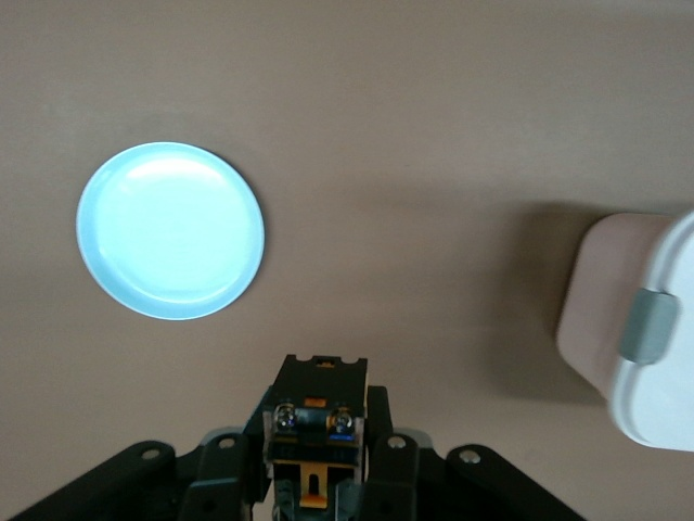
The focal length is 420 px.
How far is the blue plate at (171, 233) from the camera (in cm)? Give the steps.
Physical span ≈ 18.8 cm
Edge pixels: (77, 231), (262, 231)
Span in pixels = 262 - 77 = 185 px
Depth = focal length × physical span / span in pixels = 420 × 18.8 / 185 = 42.7 cm
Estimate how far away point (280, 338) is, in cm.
49.1
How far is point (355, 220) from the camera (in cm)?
47.0
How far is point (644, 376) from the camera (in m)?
0.373
